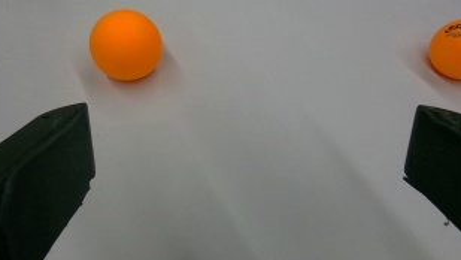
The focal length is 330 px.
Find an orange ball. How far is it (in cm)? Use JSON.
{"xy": [126, 42], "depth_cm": 17.0}
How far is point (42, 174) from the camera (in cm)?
6.4
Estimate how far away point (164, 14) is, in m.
0.231
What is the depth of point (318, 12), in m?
0.250
